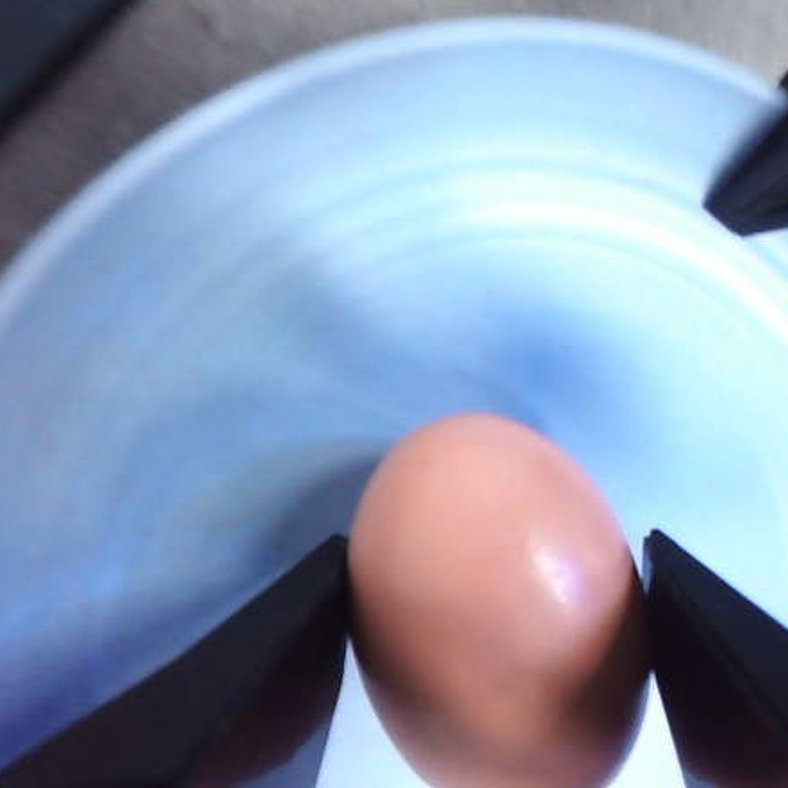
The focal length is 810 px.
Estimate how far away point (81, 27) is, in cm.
24.8
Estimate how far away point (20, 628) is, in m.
0.14
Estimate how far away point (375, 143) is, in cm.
15.0
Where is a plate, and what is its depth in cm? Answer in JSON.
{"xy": [421, 225], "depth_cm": 16.4}
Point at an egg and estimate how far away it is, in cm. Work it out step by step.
Pixel: (500, 640)
Edge pixels: (352, 609), (641, 595)
Apparent size = sqrt((641 - 352)^2 + (609 - 595)^2) = 289 px
Physical size: about 4.0 cm
Distance = focal length * physical size / apparent size = 810 * 4.0 / 289 = 11.2 cm
